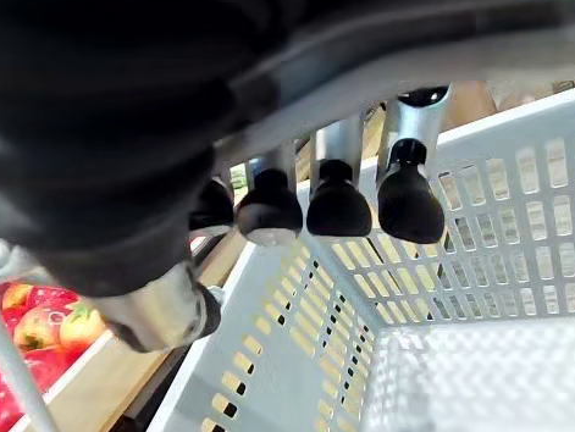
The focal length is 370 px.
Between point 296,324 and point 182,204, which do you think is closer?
point 182,204

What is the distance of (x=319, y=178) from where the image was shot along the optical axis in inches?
5.08

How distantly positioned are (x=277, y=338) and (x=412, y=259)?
0.444 feet

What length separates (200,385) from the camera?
0.212m

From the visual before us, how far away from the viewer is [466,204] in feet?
0.888

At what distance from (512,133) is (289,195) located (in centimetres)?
18.0

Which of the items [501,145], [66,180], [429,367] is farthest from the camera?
[429,367]

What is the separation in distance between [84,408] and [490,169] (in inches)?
15.81

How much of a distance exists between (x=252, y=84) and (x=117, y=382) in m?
0.398

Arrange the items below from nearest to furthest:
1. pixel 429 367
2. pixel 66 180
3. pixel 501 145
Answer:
1. pixel 66 180
2. pixel 501 145
3. pixel 429 367

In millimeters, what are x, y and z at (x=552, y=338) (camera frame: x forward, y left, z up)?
(301, -212, -99)

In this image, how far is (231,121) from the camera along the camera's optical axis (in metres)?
0.064

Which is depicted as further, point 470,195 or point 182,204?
point 470,195

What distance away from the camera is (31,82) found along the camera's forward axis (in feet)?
0.134

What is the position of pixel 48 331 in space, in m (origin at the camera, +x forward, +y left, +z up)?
(0.426, 0.288, -0.139)

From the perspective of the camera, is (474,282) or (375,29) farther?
(474,282)

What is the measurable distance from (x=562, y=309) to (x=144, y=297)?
346 millimetres

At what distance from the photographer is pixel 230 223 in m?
0.119

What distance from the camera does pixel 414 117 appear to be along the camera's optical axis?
0.392 ft

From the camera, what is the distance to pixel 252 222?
119 mm

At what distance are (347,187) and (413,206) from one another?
0.022 metres

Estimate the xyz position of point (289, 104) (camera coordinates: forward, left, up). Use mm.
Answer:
(69, 0, 21)

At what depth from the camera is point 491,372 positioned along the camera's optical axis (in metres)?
0.305
